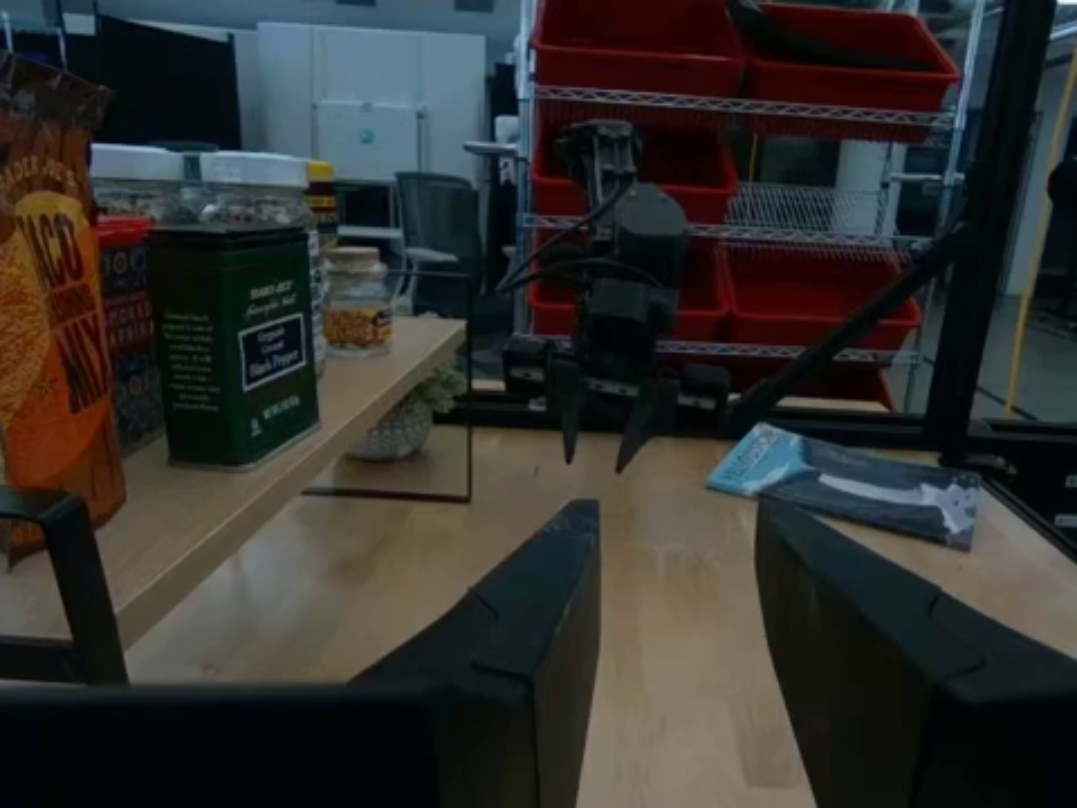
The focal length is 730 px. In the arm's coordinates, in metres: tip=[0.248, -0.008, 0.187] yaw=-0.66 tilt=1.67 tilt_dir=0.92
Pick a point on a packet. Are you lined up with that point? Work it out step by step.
Packet: at (48, 447)
Going straight down, the gripper lands: below the image
Gap right in the image ≈ -0.160 m
Gap up in the image ≈ 0.079 m
Image right, in the arm's axes = (cos(yaw), sin(yaw)) = (cos(-0.66), sin(-0.66)) = (0.790, -0.613)
Image up, in the arm's axes = (-sin(yaw), cos(yaw)) = (0.613, 0.790)
Move = gap right × image right + gap up × image up = -0.160 × (0.790, -0.613) + 0.079 × (0.613, 0.790) = (-0.078, 0.160) m
New position = tip + move = (0.248, -0.008) + (-0.078, 0.160) = (0.170, 0.152) m
Distance to move = √((-0.078)² + 0.160²) = 0.178 m
Lined up (within 0.02 m)? 0.178 ≥ 0.02, so no
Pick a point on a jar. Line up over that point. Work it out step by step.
Jar: at (357, 306)
Going straight down, the gripper lands: below the image
Gap right in the image ≈ -0.157 m
Gap up in the image ≈ 0.303 m
Image right, in the arm's axes = (cos(yaw), sin(yaw)) = (cos(-0.66), sin(-0.66)) = (0.790, -0.613)
Image up, in the arm's axes = (-sin(yaw), cos(yaw)) = (0.613, 0.790)
Move = gap right × image right + gap up × image up = -0.157 × (0.790, -0.613) + 0.303 × (0.613, 0.790) = (0.062, 0.336) m
New position = tip + move = (0.248, -0.008) + (0.062, 0.336) = (0.310, 0.328) m
Distance to move = √(0.062² + 0.336²) = 0.342 m
Lined up before moving (within 0.02 m)? 0.342 ≥ 0.02, so no
